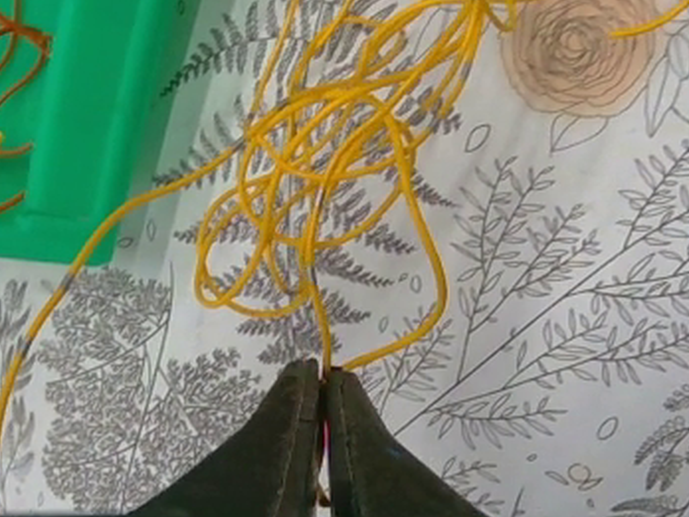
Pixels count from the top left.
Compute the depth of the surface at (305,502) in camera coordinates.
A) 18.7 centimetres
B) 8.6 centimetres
B
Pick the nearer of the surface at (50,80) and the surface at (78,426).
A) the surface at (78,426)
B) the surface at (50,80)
B
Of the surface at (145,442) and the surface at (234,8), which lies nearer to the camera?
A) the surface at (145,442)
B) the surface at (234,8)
B
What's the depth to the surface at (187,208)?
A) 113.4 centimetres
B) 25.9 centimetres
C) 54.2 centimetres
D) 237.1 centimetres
B
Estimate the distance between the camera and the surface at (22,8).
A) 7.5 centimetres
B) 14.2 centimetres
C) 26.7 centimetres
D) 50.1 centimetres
C
